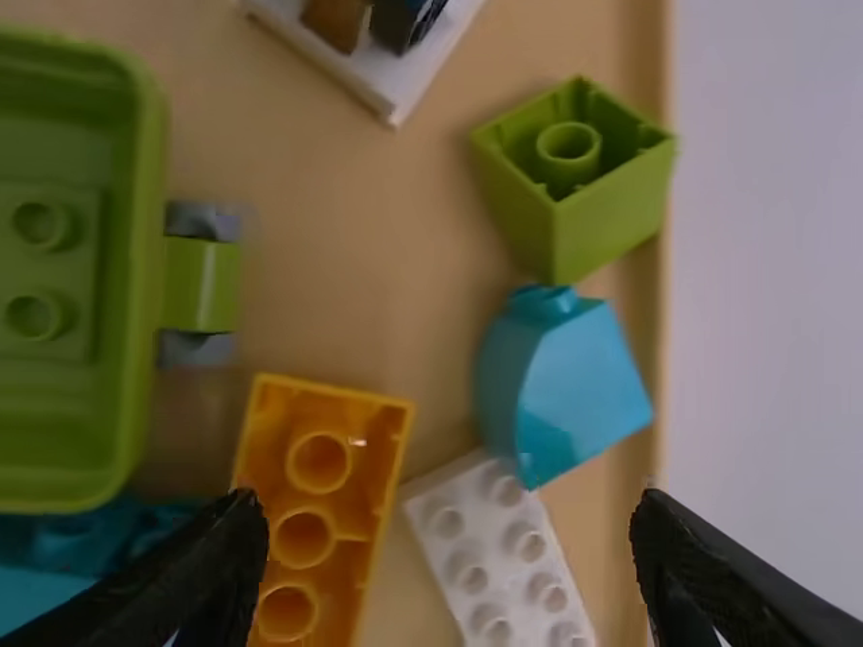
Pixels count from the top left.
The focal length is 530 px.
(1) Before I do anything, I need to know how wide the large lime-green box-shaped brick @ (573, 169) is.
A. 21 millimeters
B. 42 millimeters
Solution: B. 42 millimeters
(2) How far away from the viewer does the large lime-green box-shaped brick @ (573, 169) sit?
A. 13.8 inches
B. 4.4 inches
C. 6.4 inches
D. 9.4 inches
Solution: B. 4.4 inches
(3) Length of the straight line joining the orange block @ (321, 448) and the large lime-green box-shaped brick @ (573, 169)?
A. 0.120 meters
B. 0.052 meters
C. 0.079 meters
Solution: C. 0.079 meters
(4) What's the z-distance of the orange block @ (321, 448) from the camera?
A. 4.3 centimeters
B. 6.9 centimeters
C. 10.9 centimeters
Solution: C. 10.9 centimeters
